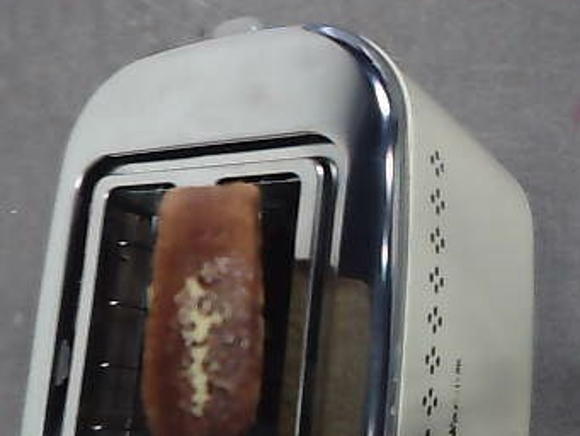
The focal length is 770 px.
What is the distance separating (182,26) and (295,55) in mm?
304

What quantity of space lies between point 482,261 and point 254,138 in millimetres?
104

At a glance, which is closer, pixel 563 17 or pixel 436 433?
pixel 436 433

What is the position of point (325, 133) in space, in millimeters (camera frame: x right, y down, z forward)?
(11, -28, 260)

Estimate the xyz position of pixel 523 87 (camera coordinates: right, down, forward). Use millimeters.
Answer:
(118, -66, 422)

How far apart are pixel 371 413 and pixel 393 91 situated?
0.102 meters

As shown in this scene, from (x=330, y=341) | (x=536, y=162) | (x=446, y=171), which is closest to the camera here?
(x=330, y=341)

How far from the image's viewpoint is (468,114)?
43.3cm

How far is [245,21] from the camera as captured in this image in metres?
0.513

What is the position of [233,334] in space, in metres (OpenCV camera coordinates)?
(-0.008, 0.016, 0.108)

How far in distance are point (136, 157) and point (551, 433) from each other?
233 millimetres

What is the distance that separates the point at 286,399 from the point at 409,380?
3.8 centimetres

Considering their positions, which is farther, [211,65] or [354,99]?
[211,65]

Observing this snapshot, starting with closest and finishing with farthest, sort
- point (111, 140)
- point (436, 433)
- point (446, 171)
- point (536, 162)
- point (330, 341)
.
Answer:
point (330, 341)
point (436, 433)
point (446, 171)
point (111, 140)
point (536, 162)

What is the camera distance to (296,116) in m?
0.267

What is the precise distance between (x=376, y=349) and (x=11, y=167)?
0.472m

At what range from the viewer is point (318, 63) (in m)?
0.268

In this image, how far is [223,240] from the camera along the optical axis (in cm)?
11.2

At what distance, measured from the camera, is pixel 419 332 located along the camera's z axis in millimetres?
249

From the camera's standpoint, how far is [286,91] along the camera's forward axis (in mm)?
272

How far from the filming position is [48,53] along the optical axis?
0.629 m

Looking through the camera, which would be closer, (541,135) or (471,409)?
(471,409)

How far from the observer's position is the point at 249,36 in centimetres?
28.9
